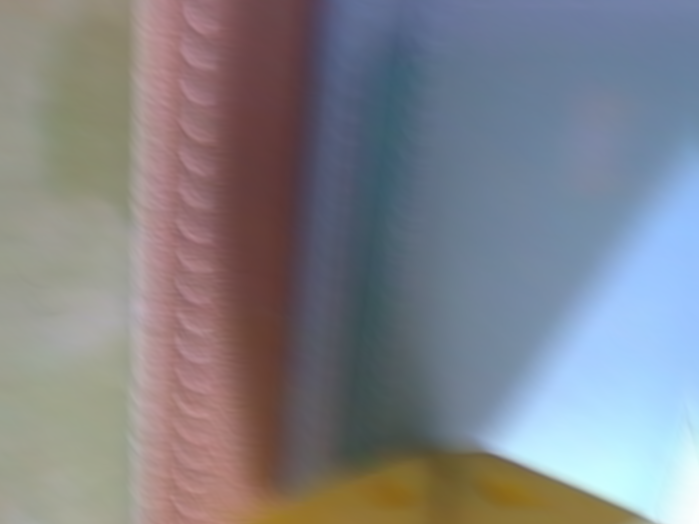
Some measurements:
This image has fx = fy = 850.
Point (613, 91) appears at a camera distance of 83mm.
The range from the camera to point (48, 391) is 79mm.
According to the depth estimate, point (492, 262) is 85mm from the camera.
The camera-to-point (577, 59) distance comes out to 79mm.
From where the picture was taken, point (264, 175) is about 72mm away.
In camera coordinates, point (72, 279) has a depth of 75mm.
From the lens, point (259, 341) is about 80mm away.
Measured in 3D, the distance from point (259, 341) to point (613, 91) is 43mm.
